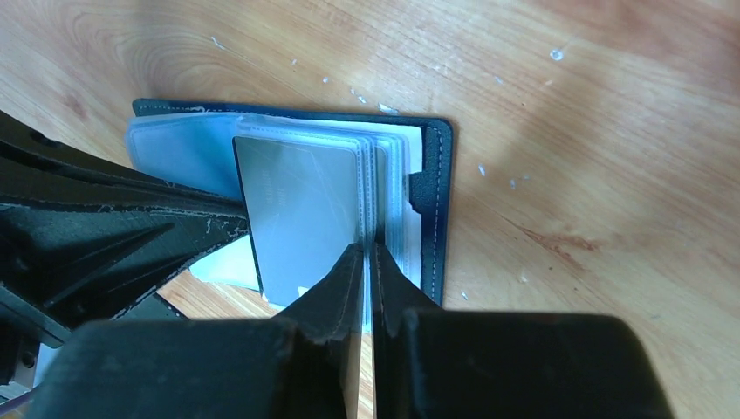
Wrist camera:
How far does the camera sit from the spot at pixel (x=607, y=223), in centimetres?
11.6 centimetres
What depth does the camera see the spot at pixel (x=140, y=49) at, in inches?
6.8 inches
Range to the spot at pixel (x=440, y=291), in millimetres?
152 millimetres
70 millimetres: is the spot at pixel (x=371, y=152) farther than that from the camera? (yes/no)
Yes
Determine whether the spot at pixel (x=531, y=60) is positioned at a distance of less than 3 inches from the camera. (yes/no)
No
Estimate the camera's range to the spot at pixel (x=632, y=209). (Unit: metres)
0.111 metres
